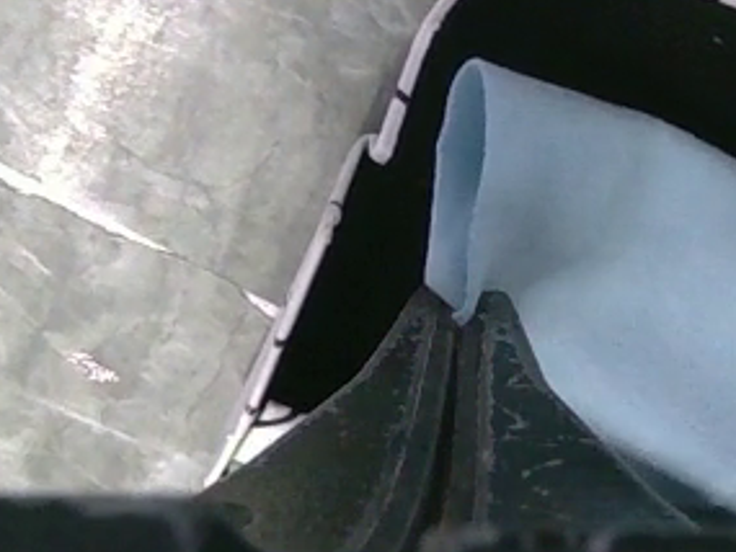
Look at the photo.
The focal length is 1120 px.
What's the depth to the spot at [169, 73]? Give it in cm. 16 centimeters
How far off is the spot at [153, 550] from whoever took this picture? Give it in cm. 4 centimeters
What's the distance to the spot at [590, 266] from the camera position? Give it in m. 0.16 meters
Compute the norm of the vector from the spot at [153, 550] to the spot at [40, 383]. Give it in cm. 16 centimeters
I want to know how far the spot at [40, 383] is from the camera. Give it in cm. 19 centimeters
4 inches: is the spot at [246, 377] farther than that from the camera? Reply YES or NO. YES
